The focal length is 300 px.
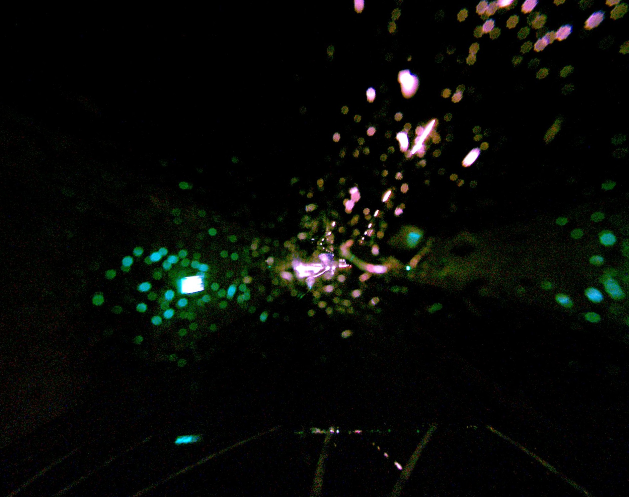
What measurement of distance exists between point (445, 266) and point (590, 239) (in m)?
11.2

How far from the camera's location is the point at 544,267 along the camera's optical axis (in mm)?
9131

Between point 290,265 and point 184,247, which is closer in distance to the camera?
point 184,247

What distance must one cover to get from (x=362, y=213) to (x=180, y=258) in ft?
47.9

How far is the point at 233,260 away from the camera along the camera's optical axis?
360 inches

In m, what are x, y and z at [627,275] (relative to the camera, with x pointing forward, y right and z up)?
(6.37, 6.97, -0.60)

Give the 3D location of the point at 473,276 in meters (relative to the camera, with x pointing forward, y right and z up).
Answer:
(14.36, 7.75, -1.36)

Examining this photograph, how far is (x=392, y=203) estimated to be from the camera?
591 inches

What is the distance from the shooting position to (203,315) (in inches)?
269

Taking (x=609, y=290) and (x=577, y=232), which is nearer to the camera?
(x=609, y=290)

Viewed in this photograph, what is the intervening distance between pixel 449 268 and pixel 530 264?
7984mm

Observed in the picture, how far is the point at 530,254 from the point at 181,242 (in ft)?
34.9

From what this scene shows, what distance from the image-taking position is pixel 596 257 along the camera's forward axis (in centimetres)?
723

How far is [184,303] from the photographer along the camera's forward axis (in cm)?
597

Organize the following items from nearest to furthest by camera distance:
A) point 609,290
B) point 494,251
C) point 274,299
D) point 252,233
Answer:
point 609,290, point 252,233, point 494,251, point 274,299

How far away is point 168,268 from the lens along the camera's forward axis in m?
5.82

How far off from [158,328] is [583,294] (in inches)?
392

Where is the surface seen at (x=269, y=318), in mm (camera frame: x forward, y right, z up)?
(10273, -1525, -2368)

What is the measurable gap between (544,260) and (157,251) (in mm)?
10603

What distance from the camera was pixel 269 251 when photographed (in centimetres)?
1400

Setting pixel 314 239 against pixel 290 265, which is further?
pixel 314 239

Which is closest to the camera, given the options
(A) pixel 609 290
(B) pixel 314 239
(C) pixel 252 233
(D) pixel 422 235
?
(A) pixel 609 290

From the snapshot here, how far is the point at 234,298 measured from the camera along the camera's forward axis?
30.0 feet
